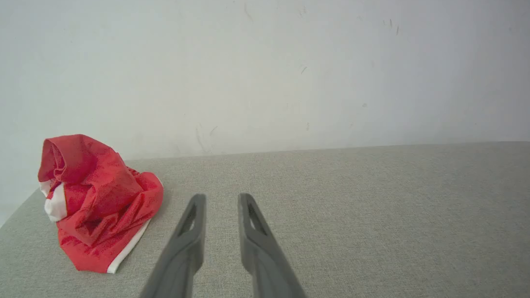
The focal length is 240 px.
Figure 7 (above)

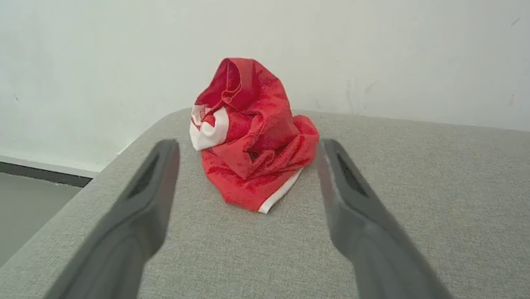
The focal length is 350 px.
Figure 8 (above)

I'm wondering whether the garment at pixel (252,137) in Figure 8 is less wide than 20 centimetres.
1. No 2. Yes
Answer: 2.
